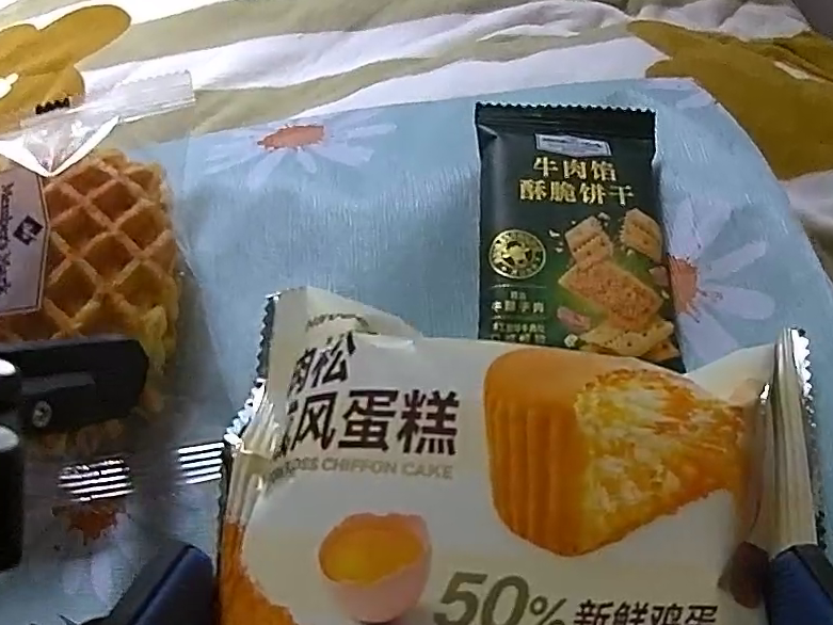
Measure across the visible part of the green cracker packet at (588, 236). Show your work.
Real size ≈ 4.6 cm
Endpoints: (481, 238), (663, 236)
Size in pixels = √((663 - 481)² + (238 - 236)²) = 182 px
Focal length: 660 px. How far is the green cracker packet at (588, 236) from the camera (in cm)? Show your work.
Depth = focal length · real size / size in pixels = 660 · 4.6 / 182 = 16.7 cm
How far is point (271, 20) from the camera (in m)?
0.503
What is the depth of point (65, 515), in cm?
12.9
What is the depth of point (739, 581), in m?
0.094
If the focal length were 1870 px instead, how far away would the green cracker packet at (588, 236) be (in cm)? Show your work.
Depth = focal length · real size / size in pixels = 1870 · 4.6 / 182 = 47.3 cm
